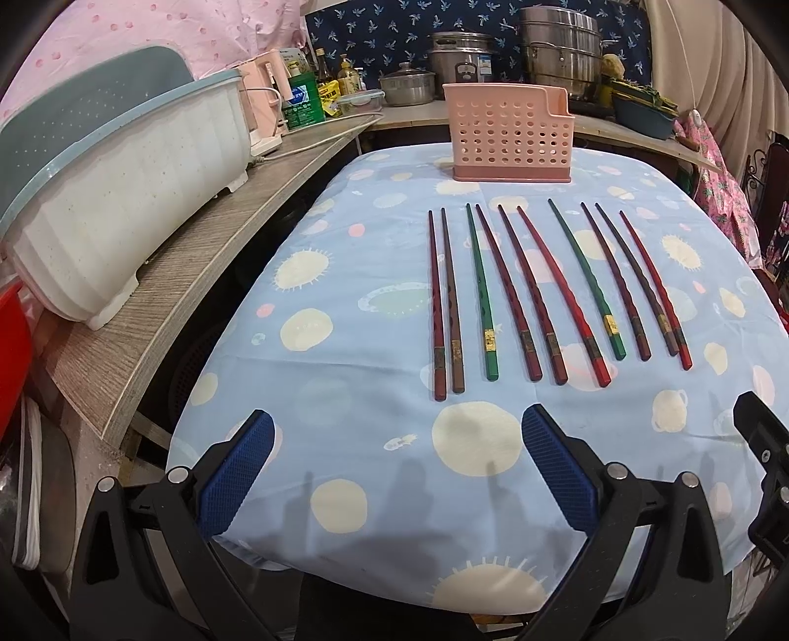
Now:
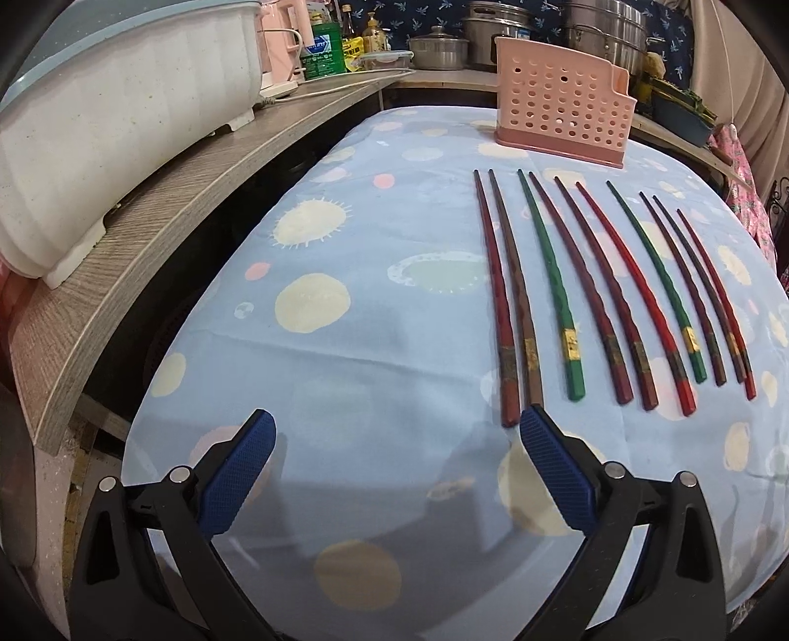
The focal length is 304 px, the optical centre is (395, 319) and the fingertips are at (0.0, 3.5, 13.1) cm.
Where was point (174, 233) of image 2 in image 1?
[202, 285]
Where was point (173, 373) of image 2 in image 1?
[207, 387]
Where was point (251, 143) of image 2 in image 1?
[249, 207]
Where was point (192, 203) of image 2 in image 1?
[212, 262]
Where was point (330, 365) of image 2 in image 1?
[320, 370]
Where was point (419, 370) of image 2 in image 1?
[380, 368]
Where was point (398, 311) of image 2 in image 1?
[365, 330]
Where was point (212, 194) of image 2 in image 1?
[226, 254]
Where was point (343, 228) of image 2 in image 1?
[326, 272]
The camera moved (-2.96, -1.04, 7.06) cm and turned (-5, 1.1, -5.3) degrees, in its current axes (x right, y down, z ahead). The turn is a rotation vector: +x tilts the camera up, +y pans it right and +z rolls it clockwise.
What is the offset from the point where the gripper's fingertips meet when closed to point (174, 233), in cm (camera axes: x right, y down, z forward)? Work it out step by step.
In image 1: (202, 285)
Lens distortion: too large to triangulate
Depth by eye ≈ 15.1 cm
Right of the camera ≈ -14.2 cm
Down from the camera ≈ -5.5 cm
Offset = (right, down, depth) − fingertips = (-14.2, -5.5, 15.1) − (0.0, 3.5, 13.1) = (-14.2, -9.0, 2.0) cm
Would closing now pinch that exact spot? no
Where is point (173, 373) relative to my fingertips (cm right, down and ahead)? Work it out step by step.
In image 1: (207, 387)
Lens distortion: significant, but it mostly cancels in the depth
With the camera's turn undone = (207, 387) rotated by (5, -1.1, 5.3) degrees = (197, 343)
Disparity in y = 343 − 373 = -30 px
Pixels from centre = 343 − 319 = 24 px
Depth = (focal length × move down − pixels from centre × move ahead) / disparity = (304 × (-1.04) − 24 × 7.06) / (-30) = (-316.16 − 169.44) / (-30) = -485.6 / (-30) = 16.2 cm
Right of the camera ≈ -15.0 cm
Down from the camera ≈ 3.6 cm
Offset = (right, down, depth) − fingertips = (-15.0, 3.6, 16.2) − (0.0, 3.5, 13.1) = (-15.0, 0.1, 3.1) cm
Would closing now pinch that exact spot? no
